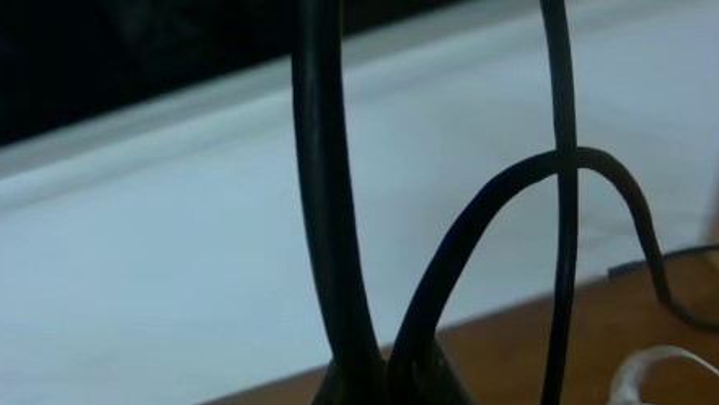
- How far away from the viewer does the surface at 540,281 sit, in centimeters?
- 64 cm
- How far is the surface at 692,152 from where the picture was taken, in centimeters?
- 53 cm
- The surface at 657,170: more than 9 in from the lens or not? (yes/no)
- yes
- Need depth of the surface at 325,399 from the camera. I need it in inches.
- 3 in
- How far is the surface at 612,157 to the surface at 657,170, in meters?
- 0.08 m
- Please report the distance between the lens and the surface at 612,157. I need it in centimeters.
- 50 cm
